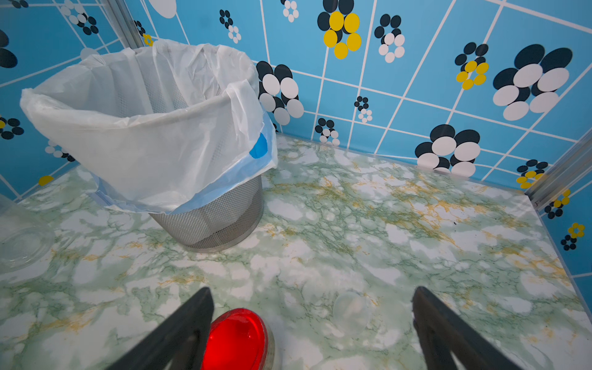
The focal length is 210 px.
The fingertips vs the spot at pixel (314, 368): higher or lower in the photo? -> Higher.
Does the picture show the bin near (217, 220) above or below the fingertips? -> Above.
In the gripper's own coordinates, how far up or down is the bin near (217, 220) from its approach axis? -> 0.118 metres down.
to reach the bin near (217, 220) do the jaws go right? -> no
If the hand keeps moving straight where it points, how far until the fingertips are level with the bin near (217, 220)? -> About 0.212 metres.
